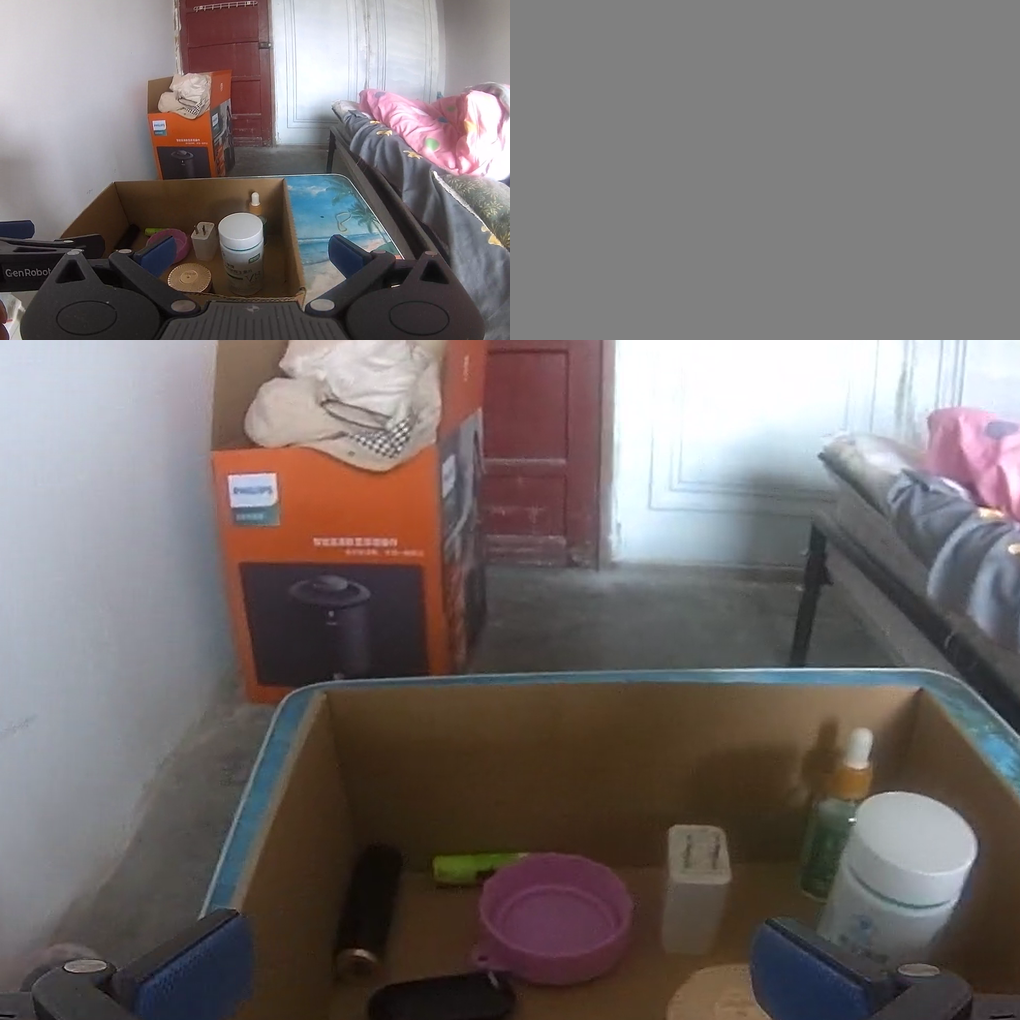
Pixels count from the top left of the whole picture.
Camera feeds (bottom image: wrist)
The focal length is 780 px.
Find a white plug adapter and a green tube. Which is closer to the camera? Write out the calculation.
White plug adapter: at (696, 885), depth ≈ 33.5 cm
Green tube: at (474, 868), depth ≈ 39.7 cm
Compare the depths: 33.5 < 39.7
Answer: white plug adapter
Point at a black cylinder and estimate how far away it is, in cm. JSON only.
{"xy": [369, 907], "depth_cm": 37.3}
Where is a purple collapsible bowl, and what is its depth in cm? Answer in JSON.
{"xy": [554, 917], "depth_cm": 36.9}
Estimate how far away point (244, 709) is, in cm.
147.5
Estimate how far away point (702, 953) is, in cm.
35.6
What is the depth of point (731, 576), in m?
2.033
